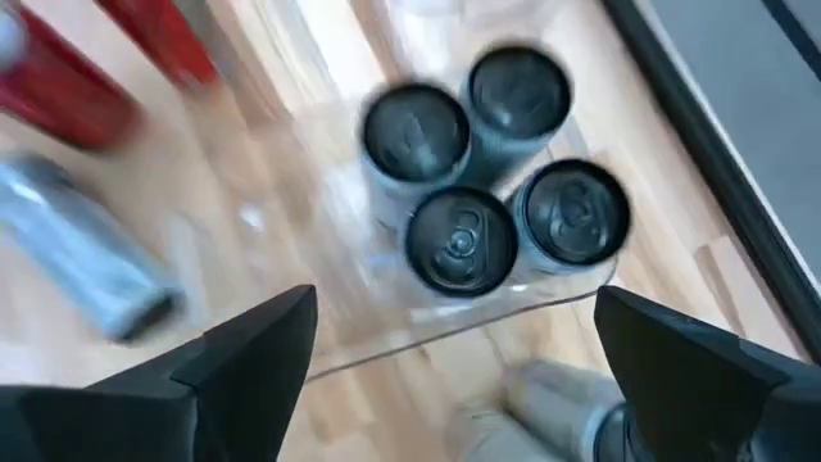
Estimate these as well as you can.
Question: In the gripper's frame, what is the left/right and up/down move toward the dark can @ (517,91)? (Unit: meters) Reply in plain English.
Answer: 0.04 metres to the right and 0.05 metres up, then it's aligned.

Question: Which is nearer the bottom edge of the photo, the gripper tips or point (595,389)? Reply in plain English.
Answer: Point (595,389) is nearer the bottom of the photo than the gripper tips.

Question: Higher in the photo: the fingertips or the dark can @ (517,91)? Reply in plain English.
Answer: The dark can @ (517,91) is higher in the photo.

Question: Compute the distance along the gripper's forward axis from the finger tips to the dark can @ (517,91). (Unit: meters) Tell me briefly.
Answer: Around 0.13 metres to go.

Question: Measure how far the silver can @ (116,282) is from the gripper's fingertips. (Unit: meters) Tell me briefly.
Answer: I estimate 0.28 metres.

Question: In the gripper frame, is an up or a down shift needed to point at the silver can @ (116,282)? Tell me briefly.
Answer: It's down.

